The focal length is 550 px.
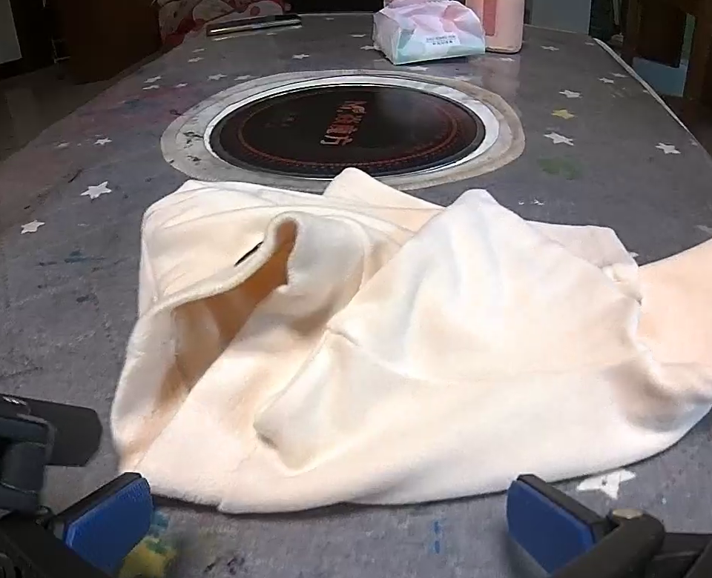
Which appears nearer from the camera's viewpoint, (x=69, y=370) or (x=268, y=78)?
(x=69, y=370)

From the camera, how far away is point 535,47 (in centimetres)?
74.8

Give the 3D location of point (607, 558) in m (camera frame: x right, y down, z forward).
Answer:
(0.040, 0.041, 0.072)

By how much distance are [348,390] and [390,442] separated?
0.077ft

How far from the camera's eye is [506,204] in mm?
350

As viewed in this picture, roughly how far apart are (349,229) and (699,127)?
311.7 cm

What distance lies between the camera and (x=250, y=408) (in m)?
0.19

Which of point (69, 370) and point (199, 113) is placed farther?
point (199, 113)

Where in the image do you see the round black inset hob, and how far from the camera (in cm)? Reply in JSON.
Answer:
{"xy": [339, 131], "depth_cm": 46.5}

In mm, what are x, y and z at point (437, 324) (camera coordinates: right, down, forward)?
(29, 12, 194)

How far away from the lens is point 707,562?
6.5 centimetres

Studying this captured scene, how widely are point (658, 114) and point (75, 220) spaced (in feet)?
1.92

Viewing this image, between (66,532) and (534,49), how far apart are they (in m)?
0.83

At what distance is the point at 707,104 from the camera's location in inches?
107.36

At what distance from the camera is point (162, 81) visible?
0.64m

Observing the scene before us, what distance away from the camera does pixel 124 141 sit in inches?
18.65

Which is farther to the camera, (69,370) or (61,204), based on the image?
(61,204)

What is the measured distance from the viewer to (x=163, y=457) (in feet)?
0.56
